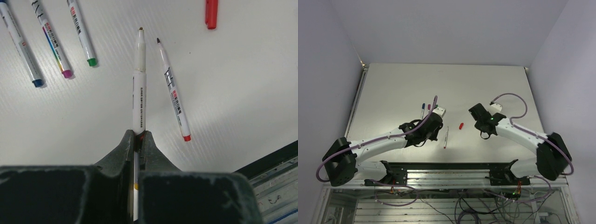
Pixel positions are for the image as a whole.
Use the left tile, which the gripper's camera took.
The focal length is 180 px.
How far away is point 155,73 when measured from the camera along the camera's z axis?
0.758 feet

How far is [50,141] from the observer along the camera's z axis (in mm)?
232

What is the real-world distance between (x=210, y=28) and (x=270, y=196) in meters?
0.248

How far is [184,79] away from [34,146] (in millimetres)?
210

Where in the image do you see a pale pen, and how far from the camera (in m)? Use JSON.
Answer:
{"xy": [140, 84], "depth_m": 0.128}

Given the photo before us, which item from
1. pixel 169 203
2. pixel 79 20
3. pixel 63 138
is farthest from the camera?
pixel 63 138

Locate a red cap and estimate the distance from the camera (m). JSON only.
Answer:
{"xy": [211, 13], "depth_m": 0.220}

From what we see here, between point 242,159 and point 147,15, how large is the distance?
0.229 metres

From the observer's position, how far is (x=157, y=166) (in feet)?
0.255

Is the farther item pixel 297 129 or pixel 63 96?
pixel 297 129

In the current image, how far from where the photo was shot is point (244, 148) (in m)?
0.251

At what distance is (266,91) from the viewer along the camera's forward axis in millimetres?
243

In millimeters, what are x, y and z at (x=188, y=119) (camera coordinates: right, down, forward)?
(53, 8, 241)

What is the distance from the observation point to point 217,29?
230mm

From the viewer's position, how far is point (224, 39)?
232 mm

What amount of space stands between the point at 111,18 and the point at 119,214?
22.0cm

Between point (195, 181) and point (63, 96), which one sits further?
point (63, 96)

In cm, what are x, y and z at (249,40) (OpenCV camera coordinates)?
(13.1, -9.4, 23.4)

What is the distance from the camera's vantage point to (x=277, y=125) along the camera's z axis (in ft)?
0.820
